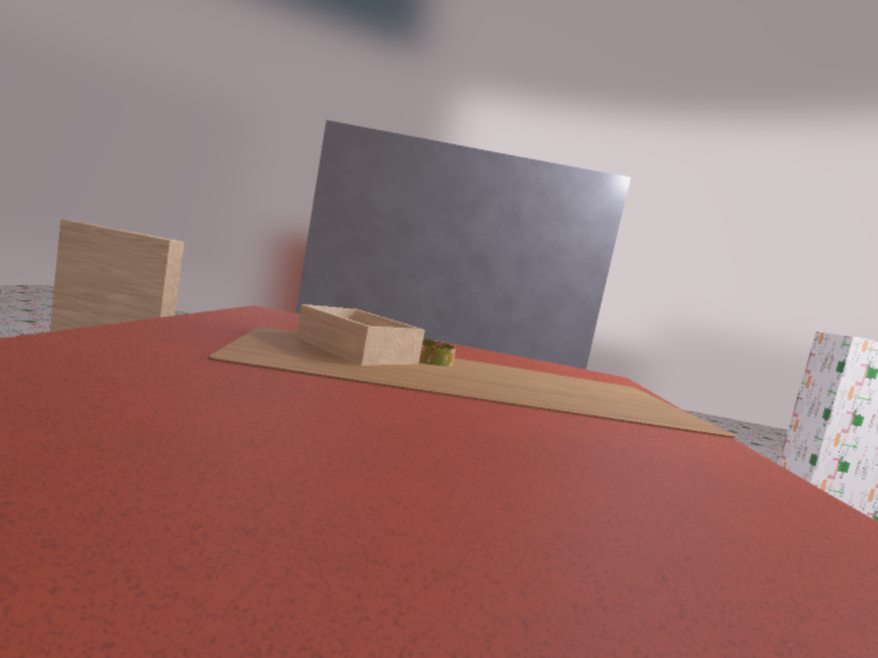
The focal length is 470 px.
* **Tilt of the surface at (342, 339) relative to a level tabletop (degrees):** 90°
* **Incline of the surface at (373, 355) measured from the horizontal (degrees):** 90°
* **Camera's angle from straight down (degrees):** 84°
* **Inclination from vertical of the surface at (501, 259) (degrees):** 0°
